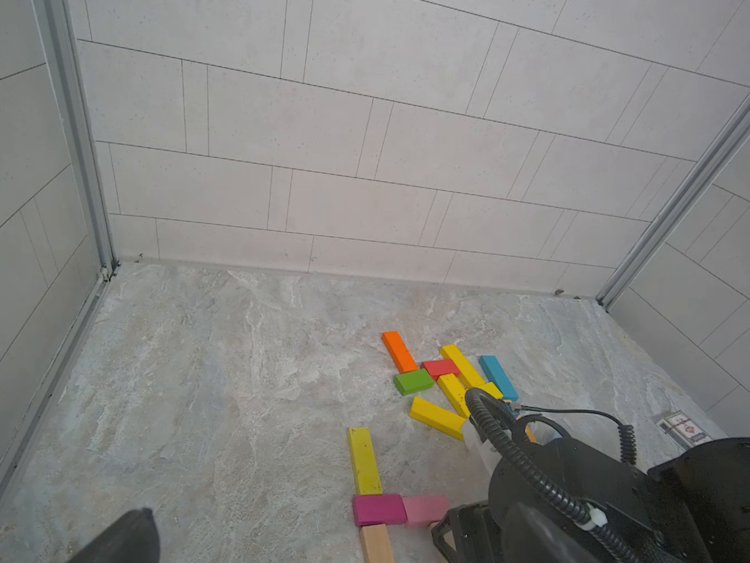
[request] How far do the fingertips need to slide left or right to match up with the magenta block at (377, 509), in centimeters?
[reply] 5.1 cm to the right
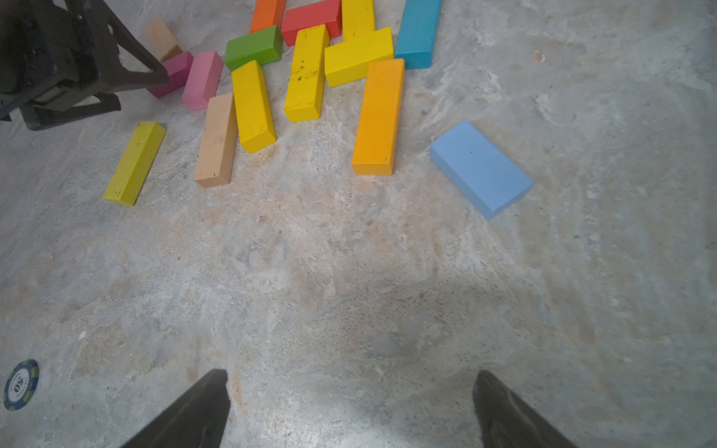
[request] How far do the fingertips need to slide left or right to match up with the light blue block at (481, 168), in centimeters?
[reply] 8.4 cm to the right
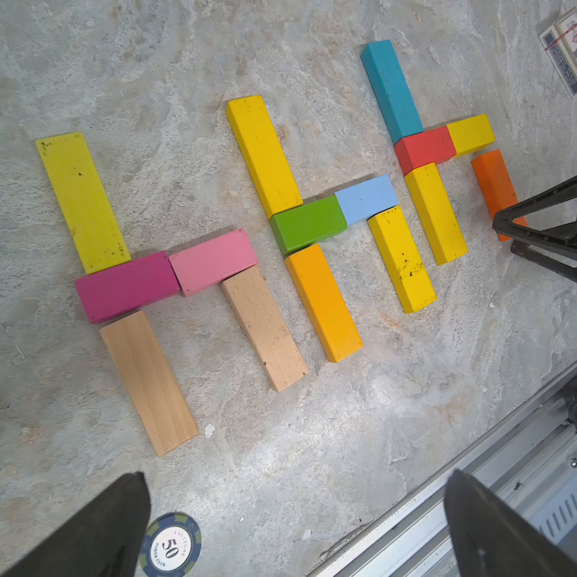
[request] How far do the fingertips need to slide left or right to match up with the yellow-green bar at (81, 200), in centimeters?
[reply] 14.7 cm to the left
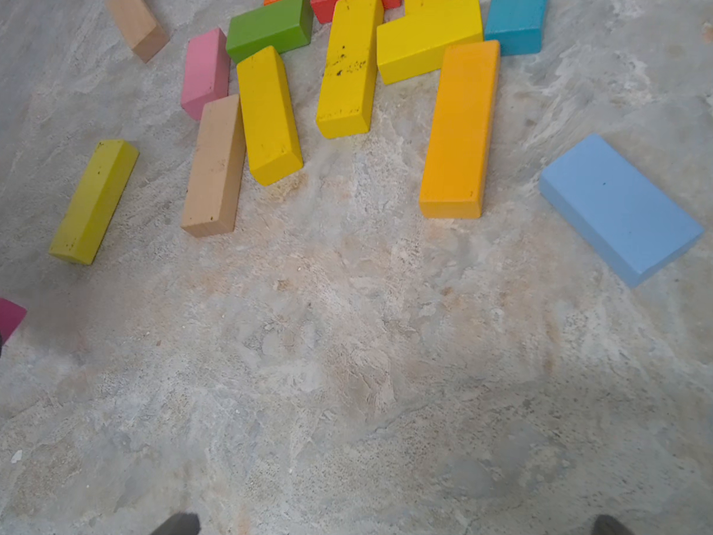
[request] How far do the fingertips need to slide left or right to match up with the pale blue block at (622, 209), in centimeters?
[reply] 9.5 cm to the right
